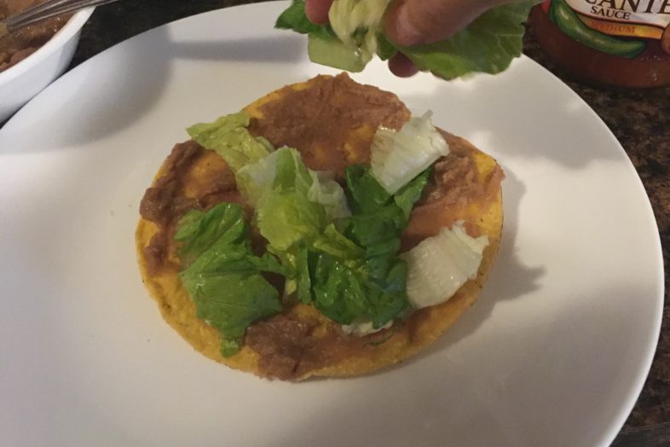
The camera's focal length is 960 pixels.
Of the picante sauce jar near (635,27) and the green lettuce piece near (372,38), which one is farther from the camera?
picante sauce jar
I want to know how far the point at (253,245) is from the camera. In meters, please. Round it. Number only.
0.41
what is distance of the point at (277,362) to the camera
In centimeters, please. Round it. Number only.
37
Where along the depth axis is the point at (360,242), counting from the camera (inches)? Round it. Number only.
15
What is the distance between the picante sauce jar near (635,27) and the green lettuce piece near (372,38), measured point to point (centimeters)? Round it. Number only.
14
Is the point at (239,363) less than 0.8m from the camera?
Yep.
